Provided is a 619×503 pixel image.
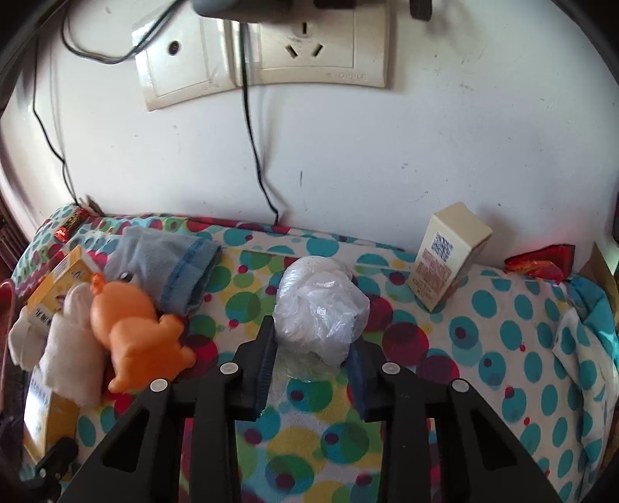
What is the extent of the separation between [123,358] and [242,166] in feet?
0.496

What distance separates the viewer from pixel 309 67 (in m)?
0.099

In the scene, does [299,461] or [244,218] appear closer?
[299,461]

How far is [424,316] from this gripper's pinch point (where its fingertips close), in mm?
77

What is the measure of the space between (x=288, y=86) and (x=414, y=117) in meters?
0.078

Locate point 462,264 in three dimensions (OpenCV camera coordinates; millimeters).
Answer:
(81, 2, 107)

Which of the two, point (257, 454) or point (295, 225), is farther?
point (295, 225)

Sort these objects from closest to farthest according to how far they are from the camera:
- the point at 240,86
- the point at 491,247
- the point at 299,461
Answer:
the point at 299,461, the point at 240,86, the point at 491,247

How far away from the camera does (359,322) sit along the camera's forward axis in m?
0.096

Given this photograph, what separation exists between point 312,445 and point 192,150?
0.216m

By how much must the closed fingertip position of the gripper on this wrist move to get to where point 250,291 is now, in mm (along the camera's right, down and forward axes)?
(-42, -16, 32)

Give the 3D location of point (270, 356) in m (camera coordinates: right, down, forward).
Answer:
(-0.015, 0.037, 0.088)

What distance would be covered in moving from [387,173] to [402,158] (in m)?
0.016

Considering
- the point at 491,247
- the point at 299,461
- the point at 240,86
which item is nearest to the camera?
the point at 299,461

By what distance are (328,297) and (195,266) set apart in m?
0.112

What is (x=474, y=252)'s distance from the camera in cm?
10.6

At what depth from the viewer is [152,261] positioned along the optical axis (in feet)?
0.481

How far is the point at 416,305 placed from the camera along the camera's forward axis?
0.148m

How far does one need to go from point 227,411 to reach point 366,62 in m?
0.162

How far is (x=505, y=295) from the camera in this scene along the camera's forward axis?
14.5 centimetres

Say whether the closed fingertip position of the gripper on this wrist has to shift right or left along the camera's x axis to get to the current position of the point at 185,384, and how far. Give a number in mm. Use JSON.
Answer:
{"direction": "left", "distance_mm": 44}

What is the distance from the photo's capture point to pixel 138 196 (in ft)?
0.688

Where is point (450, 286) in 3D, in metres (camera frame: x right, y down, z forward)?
(0.084, 0.015, 0.123)

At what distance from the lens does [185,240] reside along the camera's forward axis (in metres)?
0.174

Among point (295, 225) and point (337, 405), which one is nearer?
point (337, 405)

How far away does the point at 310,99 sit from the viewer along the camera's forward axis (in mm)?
119

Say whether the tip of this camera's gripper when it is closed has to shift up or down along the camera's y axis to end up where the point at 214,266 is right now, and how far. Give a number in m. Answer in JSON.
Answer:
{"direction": "up", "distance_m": 0.033}
